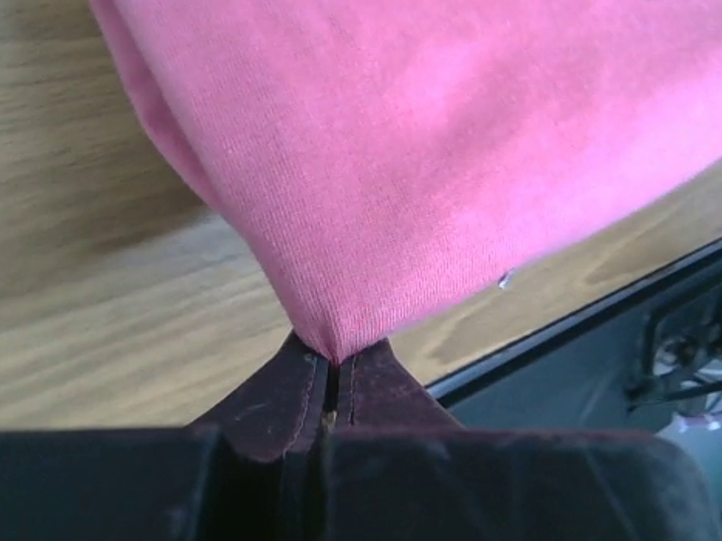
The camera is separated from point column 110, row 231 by one hundred seventy-eight millimetres.
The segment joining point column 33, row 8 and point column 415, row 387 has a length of one hundred thirty-three millimetres.
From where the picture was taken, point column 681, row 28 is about one hundred ninety-eight millimetres away.
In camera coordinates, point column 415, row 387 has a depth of ninety-three millimetres.
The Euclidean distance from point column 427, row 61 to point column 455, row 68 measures eight millimetres.
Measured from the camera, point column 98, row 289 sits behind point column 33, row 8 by thirty-five millimetres.
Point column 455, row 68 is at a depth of one hundred sixty-two millimetres.
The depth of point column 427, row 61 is one hundred fifty-nine millimetres.
